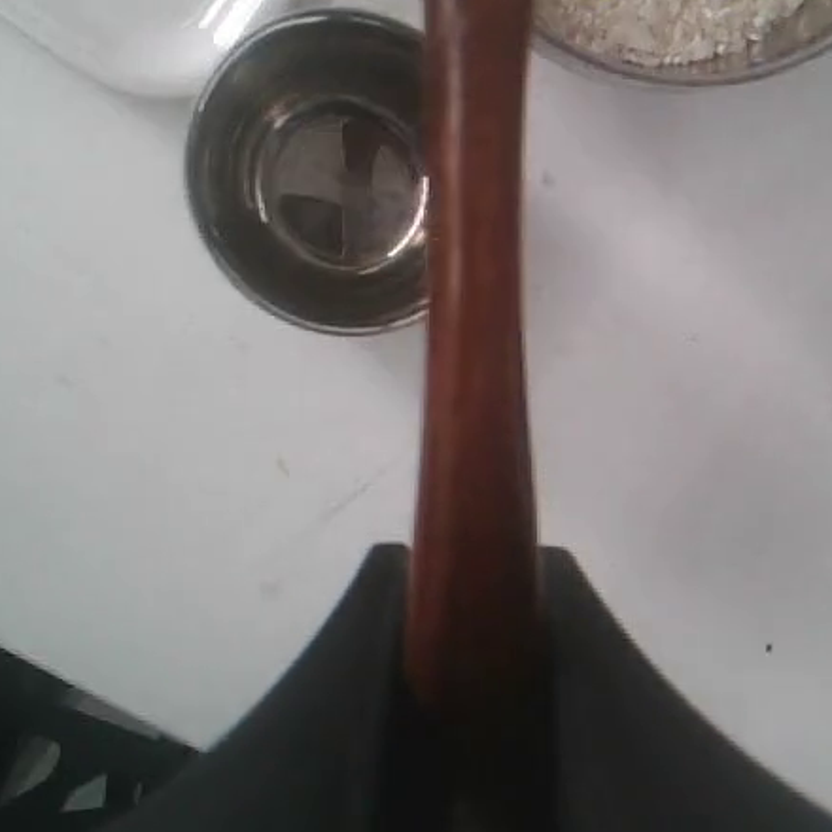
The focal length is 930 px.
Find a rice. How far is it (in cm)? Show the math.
Pixel: (641, 31)
Edge pixels: (553, 32), (766, 32)
Apparent span = 766 − 553 = 213 px
True span ≈ 5.6 cm
Distance = focal length × true span ÷ apparent span = 930 × 5.6 ÷ 213 = 24.5 cm
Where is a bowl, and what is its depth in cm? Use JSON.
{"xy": [305, 169], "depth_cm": 25.8}
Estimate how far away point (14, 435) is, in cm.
27.9
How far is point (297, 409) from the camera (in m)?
0.290
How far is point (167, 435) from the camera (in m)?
0.285
